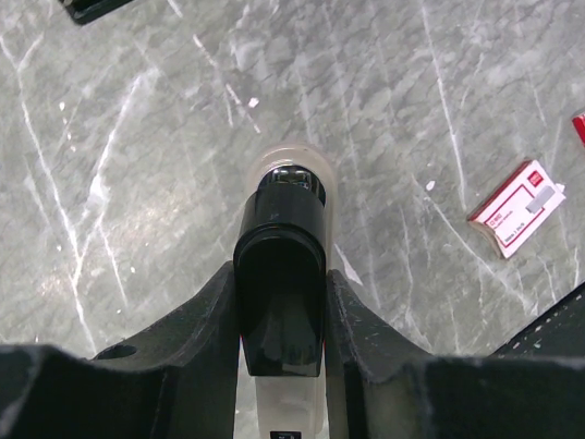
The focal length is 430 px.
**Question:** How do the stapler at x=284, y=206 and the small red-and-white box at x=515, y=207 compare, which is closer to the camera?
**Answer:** the stapler

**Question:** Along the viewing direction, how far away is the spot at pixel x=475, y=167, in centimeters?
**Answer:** around 31.8 centimetres

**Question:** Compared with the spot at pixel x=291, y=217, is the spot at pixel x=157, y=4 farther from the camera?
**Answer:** yes

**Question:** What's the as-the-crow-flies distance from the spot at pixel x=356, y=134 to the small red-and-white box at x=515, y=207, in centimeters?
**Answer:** around 12.9 centimetres

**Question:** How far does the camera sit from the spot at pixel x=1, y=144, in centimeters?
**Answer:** around 28.5 centimetres

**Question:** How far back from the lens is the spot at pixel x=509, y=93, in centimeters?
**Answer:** around 32.2 centimetres

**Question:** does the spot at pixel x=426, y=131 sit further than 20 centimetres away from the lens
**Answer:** yes

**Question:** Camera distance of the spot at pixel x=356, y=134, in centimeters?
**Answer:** around 30.9 centimetres

